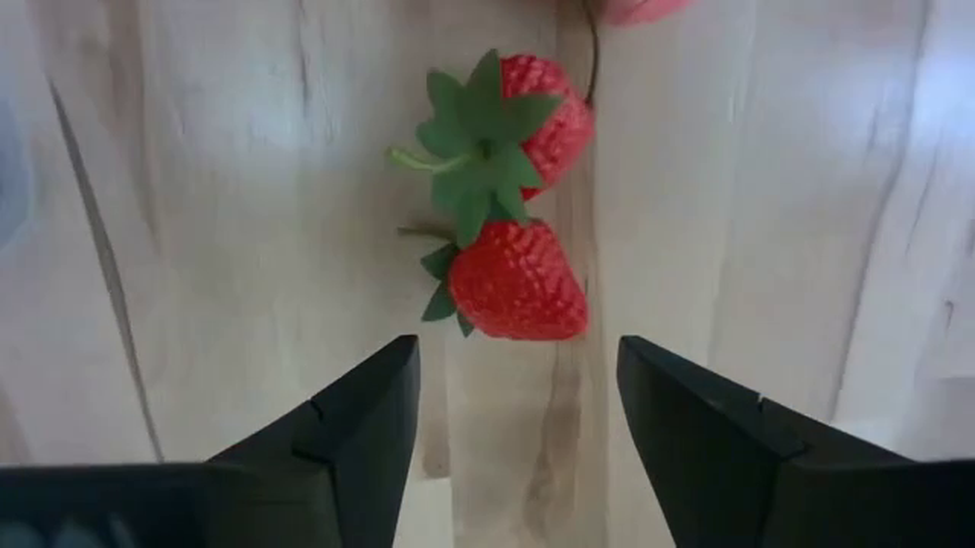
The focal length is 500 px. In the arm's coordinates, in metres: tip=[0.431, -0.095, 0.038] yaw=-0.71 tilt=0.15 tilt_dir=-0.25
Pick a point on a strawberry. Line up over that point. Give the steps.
Strawberry: at (509, 289)
Spot straight below the gripper: (523, 333)
Gap right in the picture: about -0.003 m
Gap up in the picture: about 0.012 m
Picture right, in the arm's axes = (cos(yaw), sin(yaw)) = (cos(-0.71), sin(-0.71)) = (0.758, -0.652)
Picture up, in the arm's axes = (-sin(yaw), cos(yaw)) = (0.652, 0.758)
Move = gap right * picture right + gap up * picture up = -0.003 * (0.758, -0.652) + 0.012 * (0.652, 0.758) = (0.006, 0.011) m
Goal = tip + move = (0.431, -0.095) + (0.006, 0.011) = (0.437, -0.084) m
Length of the move = sqrt(0.006^2 + 0.011^2) = 0.013 m
Lined up before moving (within 0.02 m)? 0.013 < 0.02, so yes
